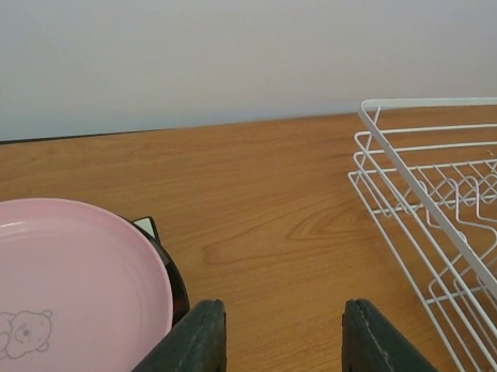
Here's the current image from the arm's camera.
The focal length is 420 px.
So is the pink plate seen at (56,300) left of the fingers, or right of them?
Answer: left
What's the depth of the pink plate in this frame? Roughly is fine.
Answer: 31 centimetres
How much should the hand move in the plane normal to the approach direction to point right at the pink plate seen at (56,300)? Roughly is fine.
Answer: left by 17 centimetres and down by 14 centimetres
